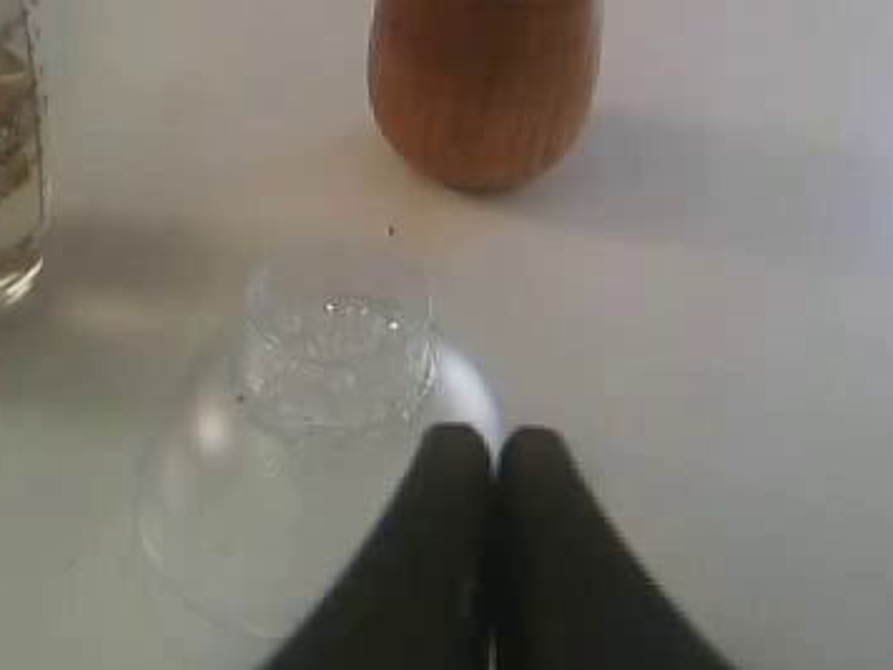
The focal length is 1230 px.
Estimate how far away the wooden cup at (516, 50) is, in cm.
39.9
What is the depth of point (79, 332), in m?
0.349
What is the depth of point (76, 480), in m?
0.308
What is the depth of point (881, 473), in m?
0.336
